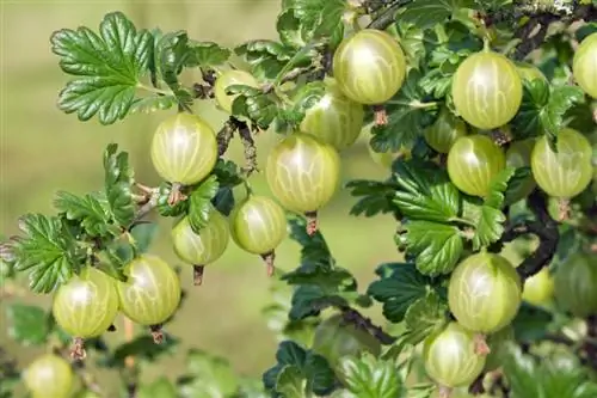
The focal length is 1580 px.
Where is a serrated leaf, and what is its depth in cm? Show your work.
Pixel: (103, 67)
Edges: (80, 118), (124, 16)
Apparent size = sqrt((124 - 80)^2 + (118 - 16)^2) = 111 px
Actual size ≈ 2.7 cm
Distance = focal length * actual size / apparent size = 1580 * 2.7 / 111 = 38.4 cm
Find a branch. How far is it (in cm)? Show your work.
Pixel: (537, 230)
Edges: (529, 276), (540, 193)
Apparent size = sqrt((540 - 529)^2 + (276 - 193)^2) = 84 px
Actual size ≈ 2.4 cm
Distance = focal length * actual size / apparent size = 1580 * 2.4 / 84 = 45.1 cm
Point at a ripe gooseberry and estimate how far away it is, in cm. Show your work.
Pixel: (303, 175)
Edges: (296, 133), (312, 233)
Apparent size = sqrt((312 - 296)^2 + (233 - 133)^2) = 101 px
Actual size ≈ 2.5 cm
Distance = focal length * actual size / apparent size = 1580 * 2.5 / 101 = 39.1 cm
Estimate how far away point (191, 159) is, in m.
0.367
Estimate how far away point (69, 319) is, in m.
0.380
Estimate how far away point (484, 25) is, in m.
0.414
